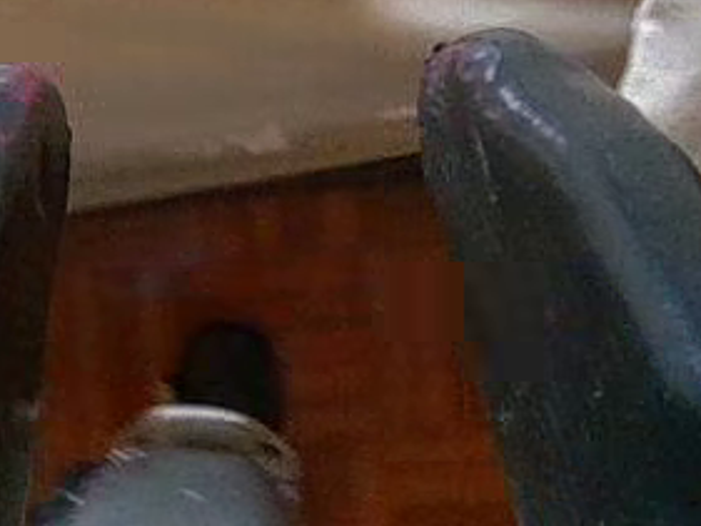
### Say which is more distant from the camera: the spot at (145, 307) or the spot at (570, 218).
spot at (145, 307)

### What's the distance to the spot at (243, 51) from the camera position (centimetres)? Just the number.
25.5

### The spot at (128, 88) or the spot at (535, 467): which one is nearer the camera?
spot at (535, 467)

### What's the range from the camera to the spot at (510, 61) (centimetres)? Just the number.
8.6

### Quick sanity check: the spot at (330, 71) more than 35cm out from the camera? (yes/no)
no

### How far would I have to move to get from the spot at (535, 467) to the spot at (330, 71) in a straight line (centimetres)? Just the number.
19.7

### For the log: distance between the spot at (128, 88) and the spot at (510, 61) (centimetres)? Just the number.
18.8

